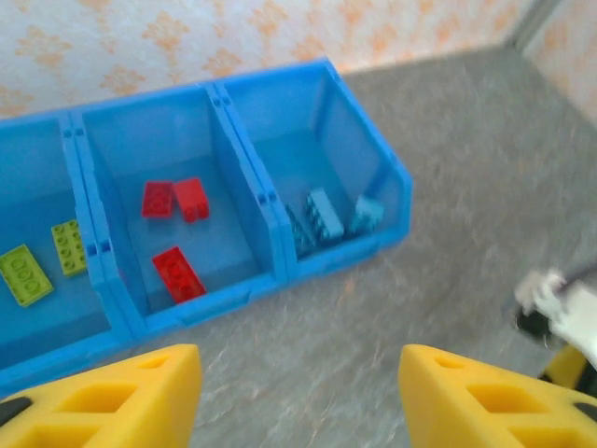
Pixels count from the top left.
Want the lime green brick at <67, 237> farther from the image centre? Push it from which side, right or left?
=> right
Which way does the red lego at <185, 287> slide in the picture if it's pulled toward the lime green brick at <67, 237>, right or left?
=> left
